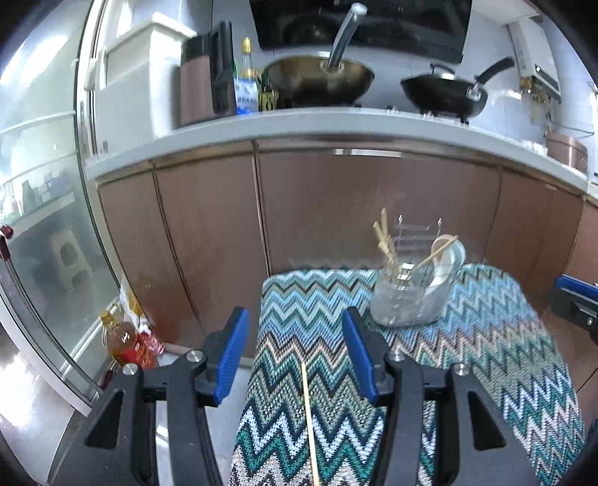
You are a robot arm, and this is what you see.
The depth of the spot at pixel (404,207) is 432 mm.
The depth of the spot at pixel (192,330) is 709 mm.
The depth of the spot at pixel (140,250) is 563 mm.
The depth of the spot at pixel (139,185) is 465 mm.
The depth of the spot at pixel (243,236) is 505 mm.
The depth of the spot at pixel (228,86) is 394 mm.
